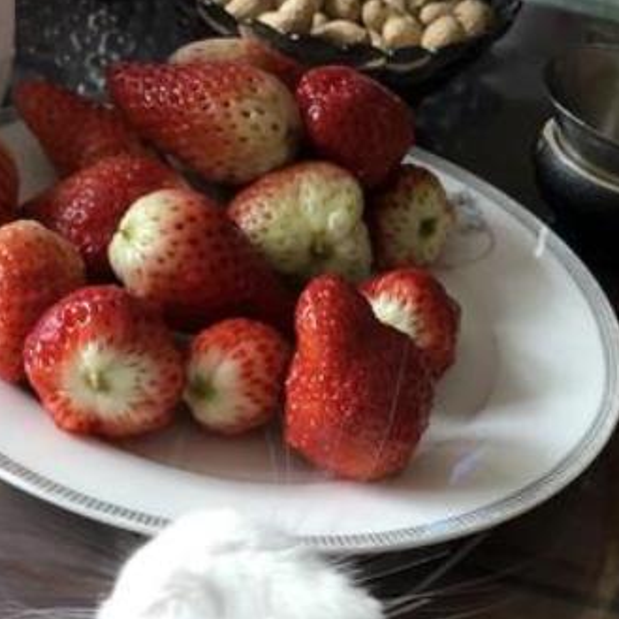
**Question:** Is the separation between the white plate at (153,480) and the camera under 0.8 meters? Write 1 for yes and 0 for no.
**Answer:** 1

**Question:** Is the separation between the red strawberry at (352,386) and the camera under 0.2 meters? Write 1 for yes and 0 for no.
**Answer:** 0

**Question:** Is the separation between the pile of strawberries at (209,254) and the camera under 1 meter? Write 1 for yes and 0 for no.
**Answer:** 1

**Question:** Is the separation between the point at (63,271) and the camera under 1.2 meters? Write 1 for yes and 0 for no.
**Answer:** 1

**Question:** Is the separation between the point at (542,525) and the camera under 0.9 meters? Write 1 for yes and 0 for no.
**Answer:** 1

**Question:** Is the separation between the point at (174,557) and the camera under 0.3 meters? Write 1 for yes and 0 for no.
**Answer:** 0

